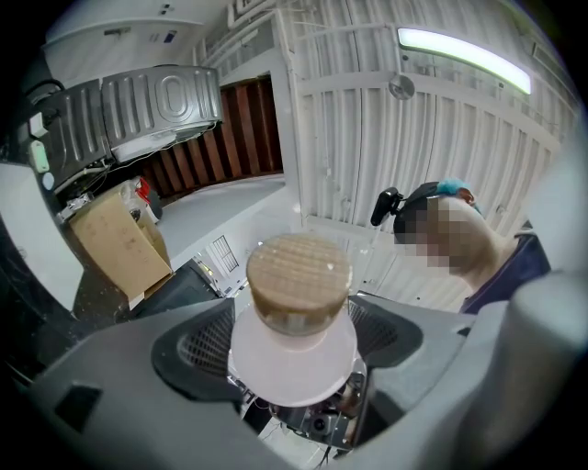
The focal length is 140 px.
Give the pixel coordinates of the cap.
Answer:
[299, 281]

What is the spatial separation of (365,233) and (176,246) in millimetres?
2024

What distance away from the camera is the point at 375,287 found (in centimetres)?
221.4

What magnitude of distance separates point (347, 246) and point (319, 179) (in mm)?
1098

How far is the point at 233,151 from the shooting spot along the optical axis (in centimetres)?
164.2

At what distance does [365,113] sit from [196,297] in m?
2.463

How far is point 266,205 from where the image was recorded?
1.548 m

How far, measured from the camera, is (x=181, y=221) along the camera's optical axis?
1276 mm

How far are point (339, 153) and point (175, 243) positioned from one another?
6.142 feet

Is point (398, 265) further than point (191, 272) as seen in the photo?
Yes

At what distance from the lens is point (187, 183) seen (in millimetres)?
1774

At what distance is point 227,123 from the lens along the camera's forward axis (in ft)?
4.607

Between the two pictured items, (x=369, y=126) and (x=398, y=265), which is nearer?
(x=369, y=126)

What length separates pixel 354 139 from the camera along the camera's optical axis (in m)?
1.250

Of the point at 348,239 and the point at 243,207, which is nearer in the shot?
the point at 243,207

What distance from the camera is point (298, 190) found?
1.725 meters

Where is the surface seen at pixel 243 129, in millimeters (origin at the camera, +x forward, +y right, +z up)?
(1435, -621, 1281)

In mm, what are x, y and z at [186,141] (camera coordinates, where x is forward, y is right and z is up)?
(1440, -1511, 1278)
